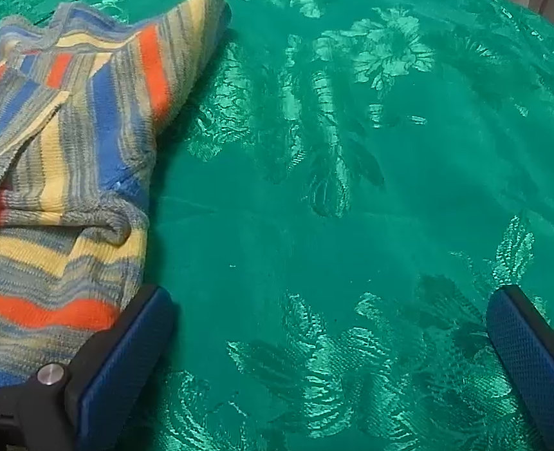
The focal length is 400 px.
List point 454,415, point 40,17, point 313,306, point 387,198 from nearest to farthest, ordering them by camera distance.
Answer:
point 454,415 < point 313,306 < point 387,198 < point 40,17

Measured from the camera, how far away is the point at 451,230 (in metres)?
0.132

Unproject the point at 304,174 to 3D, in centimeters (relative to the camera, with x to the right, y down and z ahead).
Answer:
(1.1, -2.0, 15.8)

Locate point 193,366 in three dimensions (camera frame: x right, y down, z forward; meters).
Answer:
(-0.025, 0.042, 0.110)

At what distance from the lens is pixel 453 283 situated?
11.9cm

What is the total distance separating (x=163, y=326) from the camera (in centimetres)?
11.2

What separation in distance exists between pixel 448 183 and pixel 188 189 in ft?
0.340

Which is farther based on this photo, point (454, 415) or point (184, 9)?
point (184, 9)

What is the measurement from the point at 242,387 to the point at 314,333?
27 millimetres

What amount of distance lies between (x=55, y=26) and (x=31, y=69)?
6.1cm

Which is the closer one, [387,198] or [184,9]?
[387,198]

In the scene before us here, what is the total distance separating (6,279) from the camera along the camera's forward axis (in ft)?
0.390

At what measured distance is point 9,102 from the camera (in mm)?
186

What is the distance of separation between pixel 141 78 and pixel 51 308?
0.108 m

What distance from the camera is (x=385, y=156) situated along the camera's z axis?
159 millimetres

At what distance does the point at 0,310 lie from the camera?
10.9 cm

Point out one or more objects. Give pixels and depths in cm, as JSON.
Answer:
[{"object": "green bedspread", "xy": [419, 153], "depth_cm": 15.8}]

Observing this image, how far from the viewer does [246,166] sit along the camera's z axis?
164 millimetres
